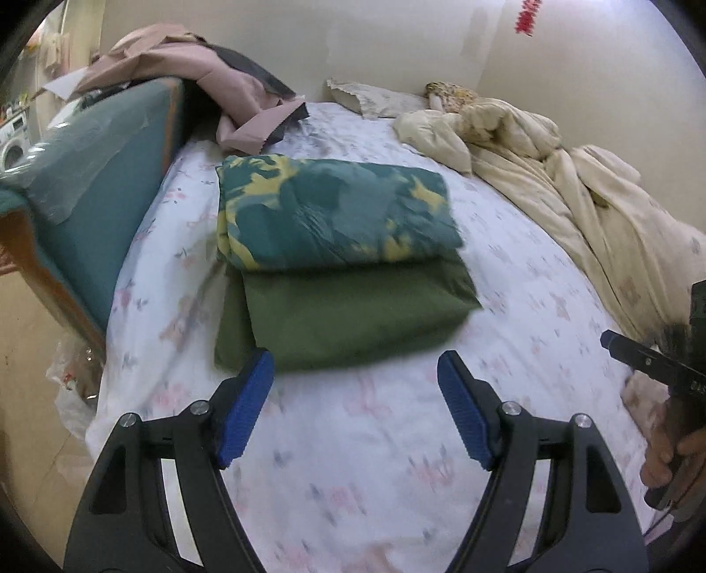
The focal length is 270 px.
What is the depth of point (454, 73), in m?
1.123
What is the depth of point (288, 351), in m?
0.220
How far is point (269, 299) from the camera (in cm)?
22.9
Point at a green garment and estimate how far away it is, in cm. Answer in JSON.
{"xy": [354, 315], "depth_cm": 25.2}
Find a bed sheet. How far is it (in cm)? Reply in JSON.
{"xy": [356, 474], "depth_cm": 19.1}
